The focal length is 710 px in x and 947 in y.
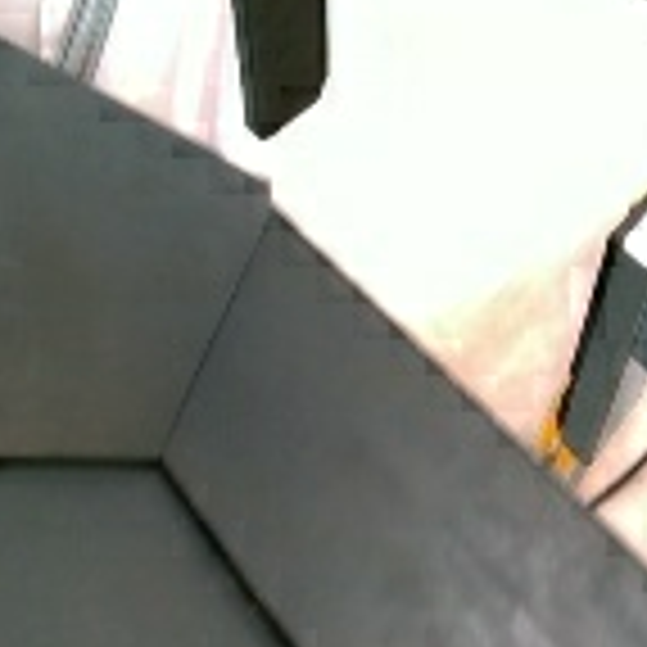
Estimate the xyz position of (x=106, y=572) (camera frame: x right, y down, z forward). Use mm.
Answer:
(-129, 112, 426)

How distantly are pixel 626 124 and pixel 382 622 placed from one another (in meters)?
0.392

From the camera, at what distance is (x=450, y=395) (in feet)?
1.799

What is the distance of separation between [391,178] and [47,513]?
427 millimetres

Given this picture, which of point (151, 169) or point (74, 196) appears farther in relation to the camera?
point (151, 169)

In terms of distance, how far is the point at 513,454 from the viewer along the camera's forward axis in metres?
0.516

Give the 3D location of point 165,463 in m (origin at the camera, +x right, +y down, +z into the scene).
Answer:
(-0.118, 0.080, 0.539)

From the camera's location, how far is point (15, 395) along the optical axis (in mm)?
453

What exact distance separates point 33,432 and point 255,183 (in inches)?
10.90

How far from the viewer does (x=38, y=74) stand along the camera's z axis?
1.635 ft

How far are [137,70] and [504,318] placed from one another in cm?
61.1

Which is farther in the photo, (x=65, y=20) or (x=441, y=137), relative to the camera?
(x=65, y=20)

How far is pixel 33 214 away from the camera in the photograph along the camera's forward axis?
0.480m

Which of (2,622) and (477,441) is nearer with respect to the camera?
(2,622)

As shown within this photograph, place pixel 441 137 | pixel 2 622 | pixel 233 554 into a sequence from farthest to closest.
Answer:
pixel 441 137
pixel 233 554
pixel 2 622

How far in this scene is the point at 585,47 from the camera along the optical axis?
2.113 ft

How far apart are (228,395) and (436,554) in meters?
0.191

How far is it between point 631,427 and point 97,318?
0.429 metres

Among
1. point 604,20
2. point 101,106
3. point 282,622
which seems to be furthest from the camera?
point 604,20

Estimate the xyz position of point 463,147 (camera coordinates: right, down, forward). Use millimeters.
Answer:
(138, -129, 693)

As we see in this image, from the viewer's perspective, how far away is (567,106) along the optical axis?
0.643 m

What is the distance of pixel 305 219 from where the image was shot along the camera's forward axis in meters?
0.779

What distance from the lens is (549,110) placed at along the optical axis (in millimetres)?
652
